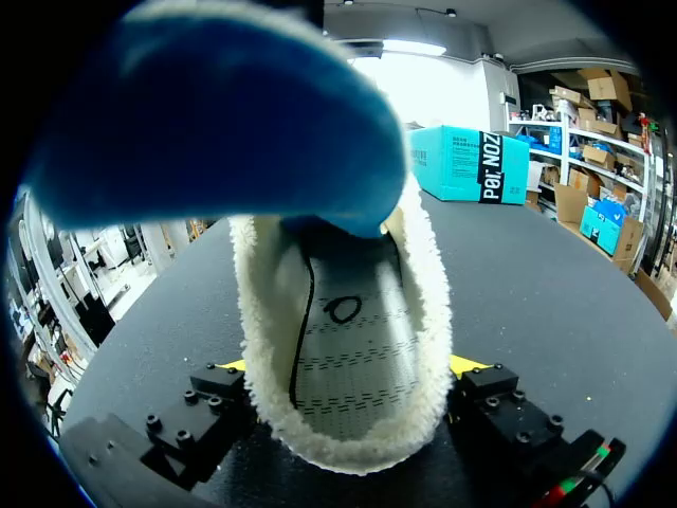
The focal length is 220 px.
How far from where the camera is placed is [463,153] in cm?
32.4

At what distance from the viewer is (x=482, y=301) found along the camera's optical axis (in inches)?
5.67

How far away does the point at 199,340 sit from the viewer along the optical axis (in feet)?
0.424

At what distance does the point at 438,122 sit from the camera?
266.6cm

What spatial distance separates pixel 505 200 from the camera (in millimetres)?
370

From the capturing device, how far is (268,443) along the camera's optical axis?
7.2 centimetres

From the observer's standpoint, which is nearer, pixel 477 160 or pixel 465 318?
pixel 465 318

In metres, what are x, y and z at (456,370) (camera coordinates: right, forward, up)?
(0.041, 0.076, -0.040)

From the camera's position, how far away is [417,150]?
452mm

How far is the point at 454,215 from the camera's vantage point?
31.2cm

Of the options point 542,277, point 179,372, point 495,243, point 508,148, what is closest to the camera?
point 179,372

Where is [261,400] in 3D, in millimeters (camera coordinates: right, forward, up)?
(-28, 57, -40)

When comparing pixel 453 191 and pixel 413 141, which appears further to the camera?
pixel 413 141

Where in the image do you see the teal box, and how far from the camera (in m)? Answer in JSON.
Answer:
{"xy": [472, 159], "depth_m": 0.328}

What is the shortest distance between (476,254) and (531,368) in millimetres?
140

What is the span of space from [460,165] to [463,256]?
23.8 cm

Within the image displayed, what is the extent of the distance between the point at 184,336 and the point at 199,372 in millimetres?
103

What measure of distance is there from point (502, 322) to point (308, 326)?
0.418 feet
